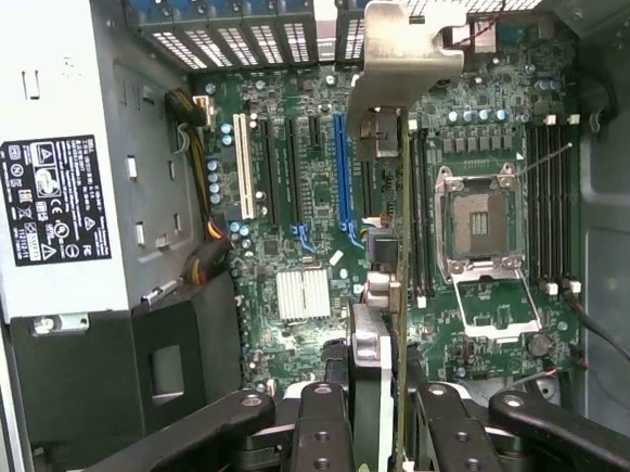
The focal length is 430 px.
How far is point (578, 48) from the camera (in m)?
0.358
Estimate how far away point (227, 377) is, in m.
0.320
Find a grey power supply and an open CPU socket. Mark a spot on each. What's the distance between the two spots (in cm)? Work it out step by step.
Grey power supply: at (65, 201), depth ~ 21.9 cm
Open CPU socket: at (481, 218), depth ~ 37.1 cm
Difference in the image plane ~ 26.4 cm
Depth difference = 37.1 - 21.9 = 15.2 cm
Total distance = sqrt(difference in the image plane**2 + depth difference**2) = sqrt(26.4**2 + 15.2**2) = 30.5 cm
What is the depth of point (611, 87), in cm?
32.4
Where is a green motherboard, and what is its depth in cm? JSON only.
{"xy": [315, 191], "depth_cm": 36.5}
